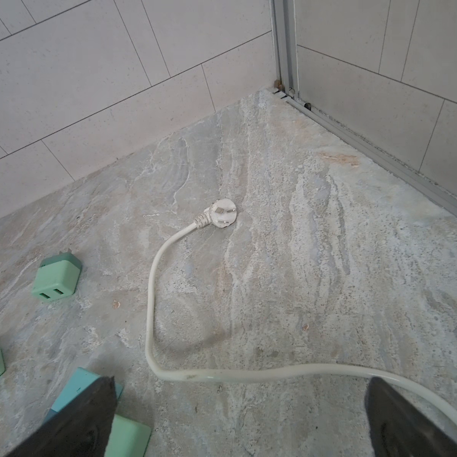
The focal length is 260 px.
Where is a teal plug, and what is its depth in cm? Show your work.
Pixel: (60, 269)
Edges: (38, 270), (77, 282)
Size in the image = √((77 − 38)² + (282 − 270)²) = 41 px
True size ≈ 4.7 cm
Depth = focal length × true size / size in the image = 260 × 4.7 / 41 = 29.8 cm
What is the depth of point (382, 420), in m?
0.08
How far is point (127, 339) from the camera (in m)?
0.25
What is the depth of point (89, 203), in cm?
41.8
